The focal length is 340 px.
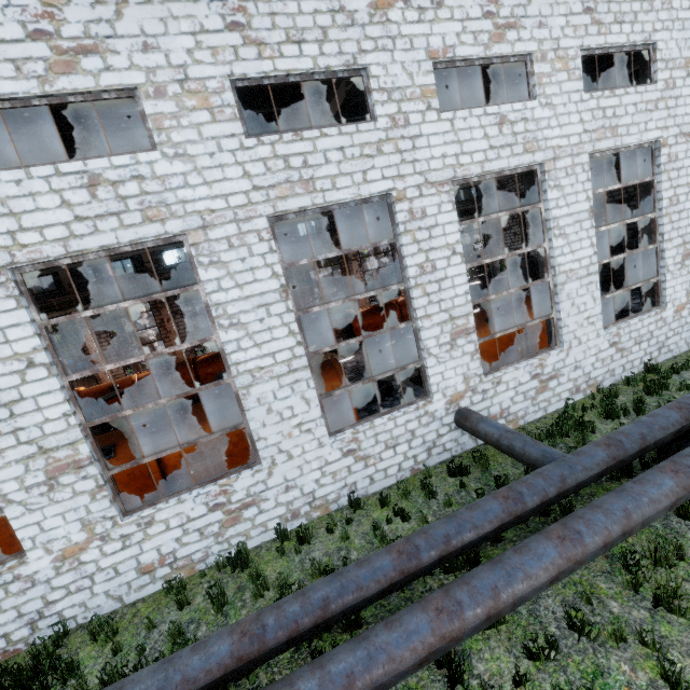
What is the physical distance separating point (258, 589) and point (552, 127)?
1269 cm

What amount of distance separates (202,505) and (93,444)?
2.47m

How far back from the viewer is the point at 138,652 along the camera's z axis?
5.97 metres

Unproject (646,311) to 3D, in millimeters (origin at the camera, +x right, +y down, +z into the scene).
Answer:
(9833, -1108, 11258)

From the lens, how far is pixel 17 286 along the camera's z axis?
5988 millimetres

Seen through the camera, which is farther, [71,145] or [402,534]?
[71,145]

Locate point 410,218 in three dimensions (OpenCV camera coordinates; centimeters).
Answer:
(152, -295, 805)

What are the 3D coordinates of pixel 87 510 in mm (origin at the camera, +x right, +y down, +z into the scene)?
(-5013, 3227, 6727)

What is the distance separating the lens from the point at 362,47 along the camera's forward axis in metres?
7.20

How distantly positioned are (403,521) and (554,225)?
8.58m

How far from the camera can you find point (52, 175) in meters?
5.87

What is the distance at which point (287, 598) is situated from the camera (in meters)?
4.93

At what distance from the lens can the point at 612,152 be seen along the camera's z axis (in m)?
9.91

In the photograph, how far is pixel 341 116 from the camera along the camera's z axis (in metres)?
13.4

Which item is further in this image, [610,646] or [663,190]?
[663,190]

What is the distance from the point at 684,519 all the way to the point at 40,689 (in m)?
11.2

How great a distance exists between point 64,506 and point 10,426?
5.87 feet

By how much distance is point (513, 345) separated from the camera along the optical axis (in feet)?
43.2

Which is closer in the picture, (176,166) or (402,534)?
(176,166)

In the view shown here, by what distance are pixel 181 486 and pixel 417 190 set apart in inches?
402

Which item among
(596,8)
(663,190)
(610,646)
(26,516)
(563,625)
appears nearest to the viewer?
(610,646)

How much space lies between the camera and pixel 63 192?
595 centimetres

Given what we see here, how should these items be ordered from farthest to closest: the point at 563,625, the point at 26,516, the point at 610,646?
the point at 26,516 > the point at 563,625 > the point at 610,646
